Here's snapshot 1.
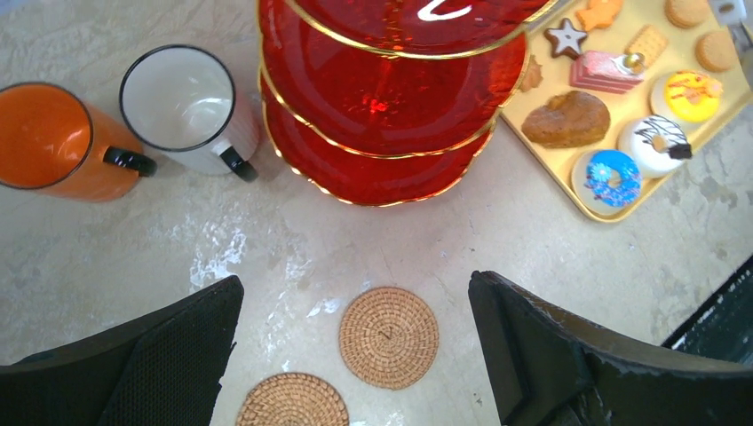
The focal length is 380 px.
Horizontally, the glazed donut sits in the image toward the right.
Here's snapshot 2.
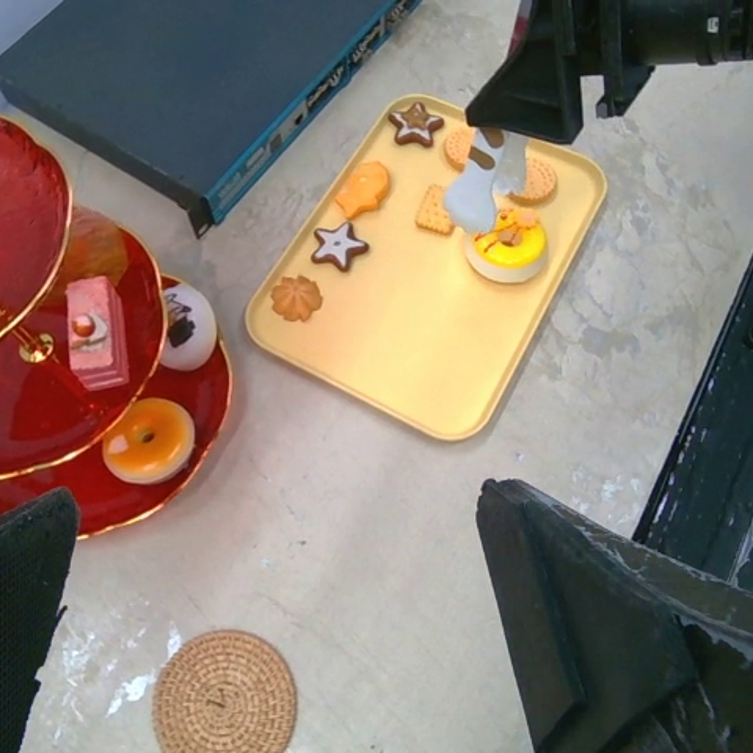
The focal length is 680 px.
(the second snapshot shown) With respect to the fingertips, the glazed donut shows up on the left side of the frame.
